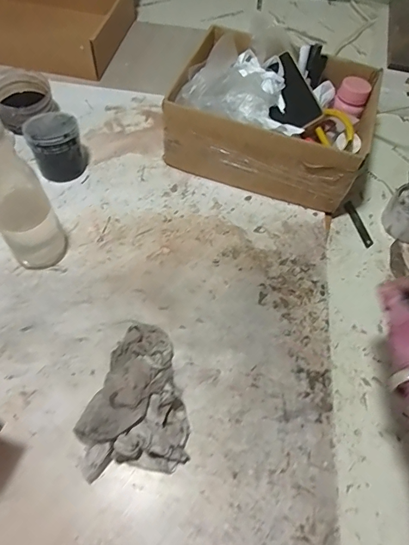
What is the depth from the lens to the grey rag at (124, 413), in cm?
45.8
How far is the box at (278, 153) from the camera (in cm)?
67.4
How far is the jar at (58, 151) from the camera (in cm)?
65.0
